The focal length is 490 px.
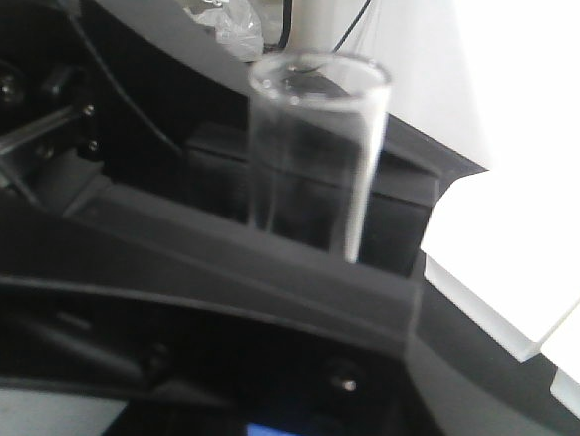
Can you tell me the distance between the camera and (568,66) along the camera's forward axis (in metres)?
0.613

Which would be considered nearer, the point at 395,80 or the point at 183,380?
the point at 183,380

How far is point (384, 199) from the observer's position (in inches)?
4.27

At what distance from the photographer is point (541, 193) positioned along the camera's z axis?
1.908ft

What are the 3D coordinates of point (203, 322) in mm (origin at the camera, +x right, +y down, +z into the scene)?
(-11, 14, 65)

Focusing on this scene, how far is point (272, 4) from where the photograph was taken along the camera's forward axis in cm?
90.7

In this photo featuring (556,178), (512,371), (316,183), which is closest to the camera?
(316,183)

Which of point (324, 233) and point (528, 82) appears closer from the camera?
point (324, 233)

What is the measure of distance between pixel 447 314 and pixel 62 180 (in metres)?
0.447

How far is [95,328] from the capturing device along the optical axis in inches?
2.61

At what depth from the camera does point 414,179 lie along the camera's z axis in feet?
0.366

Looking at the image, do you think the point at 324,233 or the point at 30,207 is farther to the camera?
the point at 324,233

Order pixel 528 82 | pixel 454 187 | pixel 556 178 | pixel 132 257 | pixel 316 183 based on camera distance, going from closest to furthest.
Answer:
pixel 132 257
pixel 316 183
pixel 454 187
pixel 556 178
pixel 528 82

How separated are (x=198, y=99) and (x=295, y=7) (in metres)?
1.061

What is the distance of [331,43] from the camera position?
3.348 ft

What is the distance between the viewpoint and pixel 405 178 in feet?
0.365

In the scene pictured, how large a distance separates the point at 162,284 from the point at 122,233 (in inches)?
0.42

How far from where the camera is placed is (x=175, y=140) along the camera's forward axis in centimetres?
12.1

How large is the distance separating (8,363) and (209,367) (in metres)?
0.027

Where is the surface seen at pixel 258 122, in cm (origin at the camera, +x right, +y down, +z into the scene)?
(-0.6, -1.8, 9.2)

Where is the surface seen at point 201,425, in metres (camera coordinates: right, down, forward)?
(-0.016, 0.037, 0.090)

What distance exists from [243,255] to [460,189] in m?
0.479

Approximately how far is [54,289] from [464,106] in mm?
787
